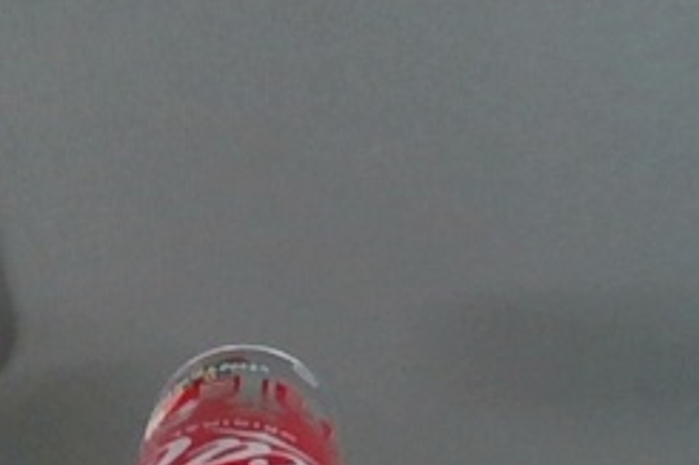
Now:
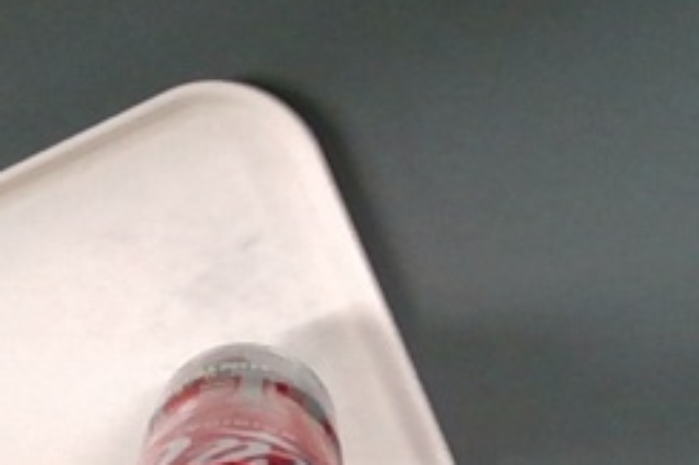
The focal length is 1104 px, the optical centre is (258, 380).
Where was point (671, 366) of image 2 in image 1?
[104, 59]
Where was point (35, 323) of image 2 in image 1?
out of view
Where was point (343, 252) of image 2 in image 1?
out of view
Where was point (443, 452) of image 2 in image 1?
out of view
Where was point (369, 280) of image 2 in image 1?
out of view
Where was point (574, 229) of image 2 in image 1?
out of view
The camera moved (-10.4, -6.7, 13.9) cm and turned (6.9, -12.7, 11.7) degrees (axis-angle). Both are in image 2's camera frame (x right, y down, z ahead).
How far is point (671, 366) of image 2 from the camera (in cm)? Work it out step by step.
In image 1: (104, 59)
Lens distortion: small
Corrected for the turn = (104, 59) rotated by (-6.9, 12.7, -11.7) degrees = (303, 213)
Parallax in x = 303 − 671 = -368 px
Pixels from centre = 303 − 258 = 45 px
Depth = (focal length × move right − pixels from centre × move ahead) / parallax = (1104 × (-10.4) − 45 × 13.9) / (-368) = (-11481.6 − 625.5) / (-368) = -12107.1 / (-368) = 32.9 cm
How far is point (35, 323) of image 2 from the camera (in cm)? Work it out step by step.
In image 1: out of view, so can't triangulate
Depth ≈ 34.9 cm
